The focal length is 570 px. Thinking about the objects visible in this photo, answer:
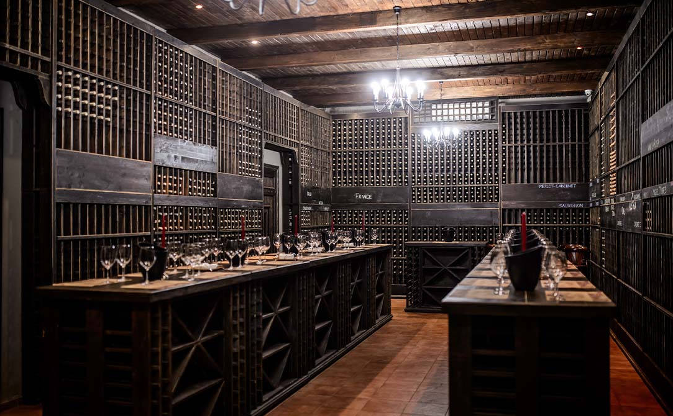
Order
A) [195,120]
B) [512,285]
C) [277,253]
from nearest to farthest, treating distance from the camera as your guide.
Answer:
[512,285]
[277,253]
[195,120]

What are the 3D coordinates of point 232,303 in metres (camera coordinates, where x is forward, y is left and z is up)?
(3.80, 0.69, -0.64)

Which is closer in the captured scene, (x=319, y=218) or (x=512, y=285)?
(x=512, y=285)

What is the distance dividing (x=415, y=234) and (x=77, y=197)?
6959mm

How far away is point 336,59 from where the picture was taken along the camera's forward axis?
7.25m

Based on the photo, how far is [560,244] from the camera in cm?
977

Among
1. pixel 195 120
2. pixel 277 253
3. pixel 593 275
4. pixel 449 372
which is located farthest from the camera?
pixel 593 275

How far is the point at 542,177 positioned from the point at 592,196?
1.07 m

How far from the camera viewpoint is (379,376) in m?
5.14

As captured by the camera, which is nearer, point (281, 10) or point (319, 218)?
point (281, 10)

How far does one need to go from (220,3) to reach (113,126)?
1650 mm

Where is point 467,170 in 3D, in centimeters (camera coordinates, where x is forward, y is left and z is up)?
(1050, -242, 69)

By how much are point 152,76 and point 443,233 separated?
213 inches

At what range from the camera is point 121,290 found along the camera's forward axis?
3.03 meters

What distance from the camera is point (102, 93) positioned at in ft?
16.9

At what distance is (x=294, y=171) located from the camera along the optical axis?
382 inches

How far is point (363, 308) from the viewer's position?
691cm

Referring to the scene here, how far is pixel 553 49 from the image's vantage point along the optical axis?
22.8 feet

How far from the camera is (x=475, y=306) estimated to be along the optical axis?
2720mm

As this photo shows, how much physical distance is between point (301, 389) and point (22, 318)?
91.4 inches

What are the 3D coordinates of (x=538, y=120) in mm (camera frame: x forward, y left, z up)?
(10084, -3584, 1549)

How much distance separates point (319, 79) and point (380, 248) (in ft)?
9.79

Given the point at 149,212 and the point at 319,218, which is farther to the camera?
the point at 319,218
